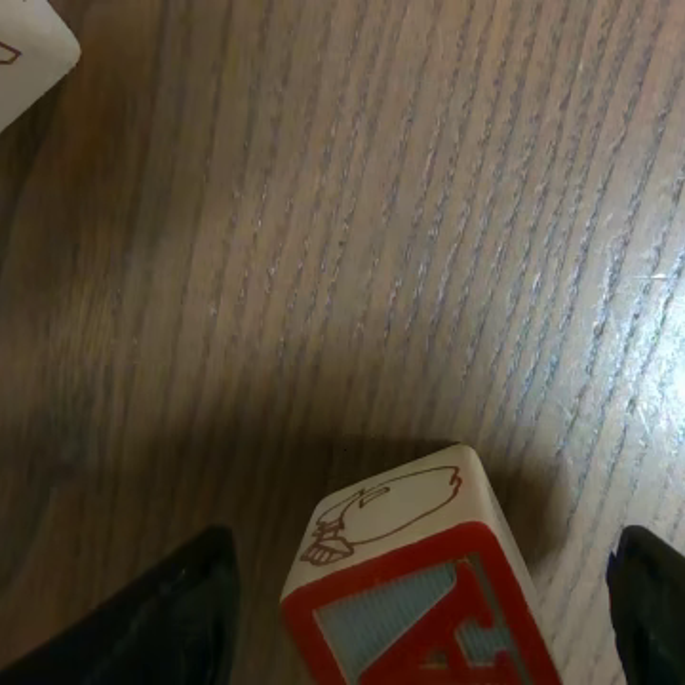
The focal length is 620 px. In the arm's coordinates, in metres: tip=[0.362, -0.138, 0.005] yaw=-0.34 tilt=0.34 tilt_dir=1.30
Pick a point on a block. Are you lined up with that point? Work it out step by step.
Block: pixel (408, 588)
Spot straight below the gripper: (413, 562)
Gap right in the image: about 0.000 m
Gap up in the image: about 0.005 m (measured in the arm's xy plane; from this camera angle, the point appears below the landing spot)
Image right, in the arm's axes = (cos(yaw), sin(yaw)) = (cos(-0.34), sin(-0.34)) = (0.943, -0.333)
Image up, in the arm's axes = (-sin(yaw), cos(yaw)) = (0.333, 0.943)
Move = gap right * image right + gap up * image up = 0.000 * (0.943, -0.333) + 0.005 * (0.333, 0.943) = (0.002, 0.005) m
Target = tip + move = (0.362, -0.138) + (0.002, 0.005) = (0.364, -0.133) m
Length of the move = sqrt(0.002^2 + 0.005^2) = 0.005 m
Lined up (within 0.02 m)? 0.005 < 0.02, so yes
